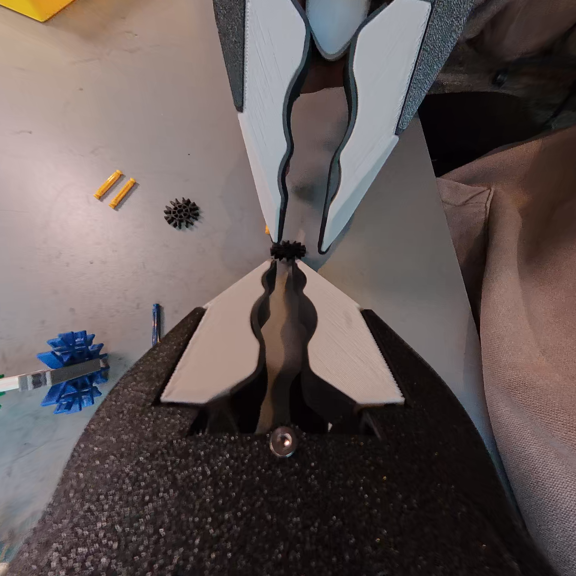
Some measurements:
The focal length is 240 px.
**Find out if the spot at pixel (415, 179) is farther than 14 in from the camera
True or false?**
False.

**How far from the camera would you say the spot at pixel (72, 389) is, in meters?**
0.112 m.

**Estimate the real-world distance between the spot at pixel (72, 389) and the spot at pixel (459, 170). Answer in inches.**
12.3 in.

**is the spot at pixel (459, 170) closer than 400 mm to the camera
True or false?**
True.

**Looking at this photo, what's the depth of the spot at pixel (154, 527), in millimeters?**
41 mm.

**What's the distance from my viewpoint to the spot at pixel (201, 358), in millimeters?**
76 mm.

